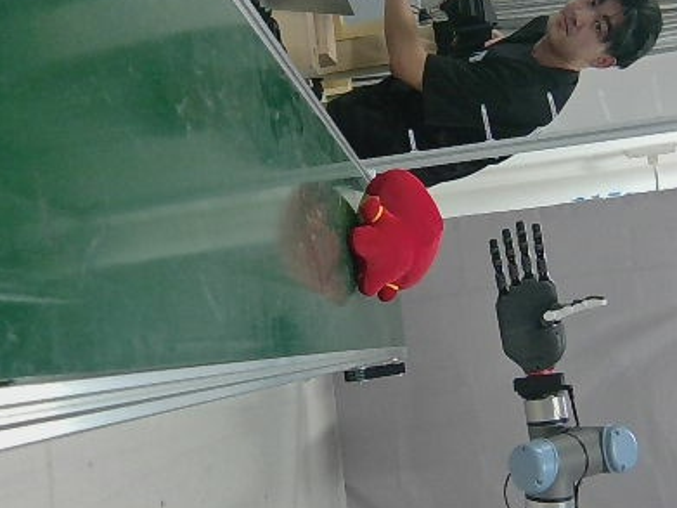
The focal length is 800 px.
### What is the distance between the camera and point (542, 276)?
Point (542, 276) lies at roughly 1.41 metres from the camera.

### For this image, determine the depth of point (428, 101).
Relative to the camera, point (428, 101) sits at a depth of 1.94 metres.

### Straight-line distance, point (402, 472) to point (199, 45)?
Point (402, 472) and point (199, 45) are 1.47 metres apart.

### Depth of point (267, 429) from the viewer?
The depth at point (267, 429) is 1.25 metres.

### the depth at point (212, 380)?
From where the picture was taken, point (212, 380) is about 0.43 metres away.

